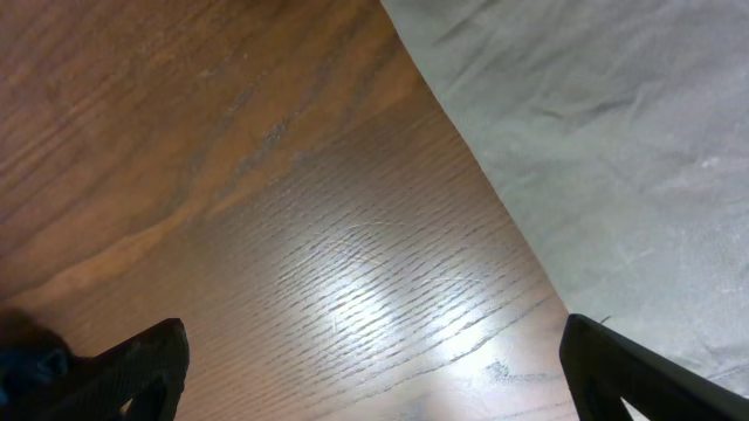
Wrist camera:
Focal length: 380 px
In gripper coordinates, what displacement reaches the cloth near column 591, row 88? right by 11.2 centimeters / up by 4.7 centimeters / forward by 13.0 centimeters
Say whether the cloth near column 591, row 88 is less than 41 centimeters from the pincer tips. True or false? true
